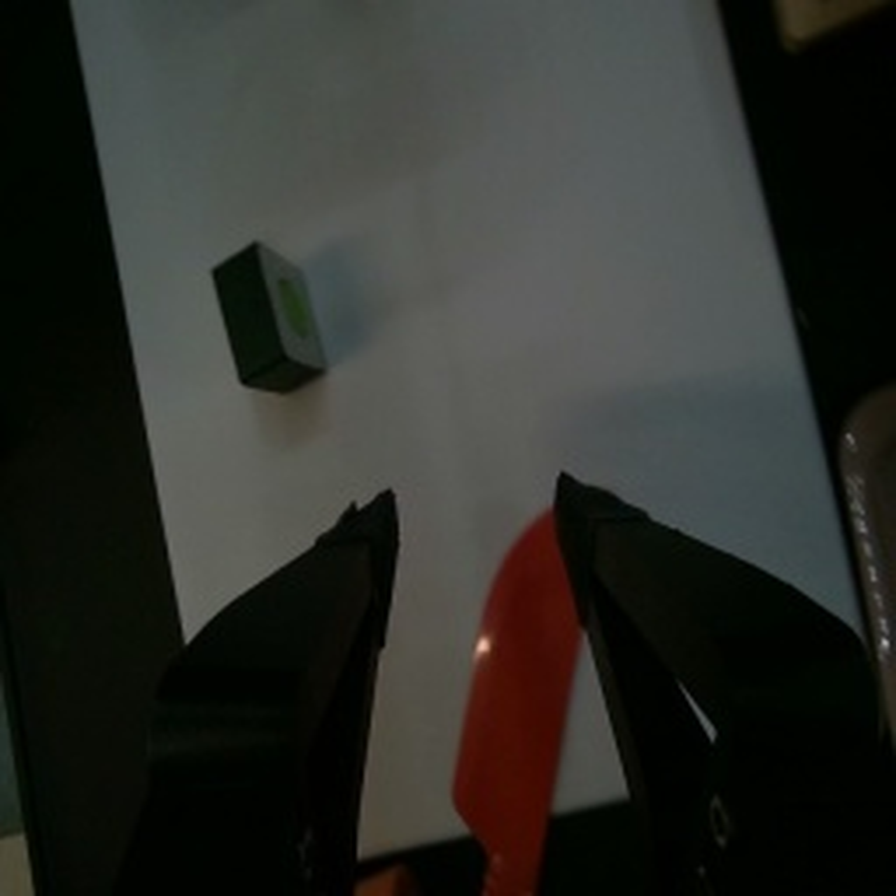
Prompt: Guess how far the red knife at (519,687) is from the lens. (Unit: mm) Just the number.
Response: 220

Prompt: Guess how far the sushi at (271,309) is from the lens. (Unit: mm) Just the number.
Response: 216

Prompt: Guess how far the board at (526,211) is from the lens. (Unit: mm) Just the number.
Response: 223

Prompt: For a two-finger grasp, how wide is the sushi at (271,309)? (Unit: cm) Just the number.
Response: 3.4

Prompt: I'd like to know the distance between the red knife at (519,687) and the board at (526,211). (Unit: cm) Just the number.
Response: 14.4

